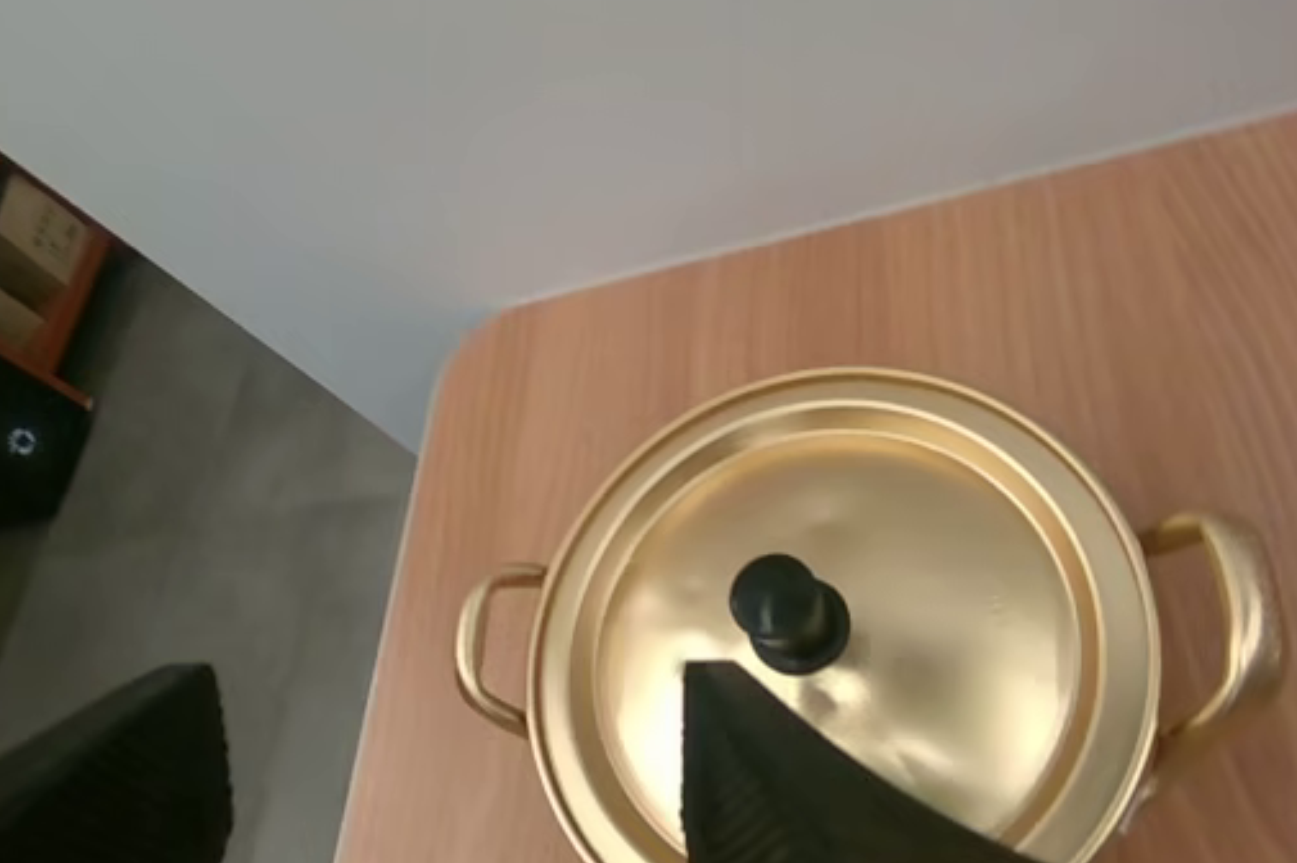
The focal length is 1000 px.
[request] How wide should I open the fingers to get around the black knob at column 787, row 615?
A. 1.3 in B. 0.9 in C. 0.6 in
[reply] A.
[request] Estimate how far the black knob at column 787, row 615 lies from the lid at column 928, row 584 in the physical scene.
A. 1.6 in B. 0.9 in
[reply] A.
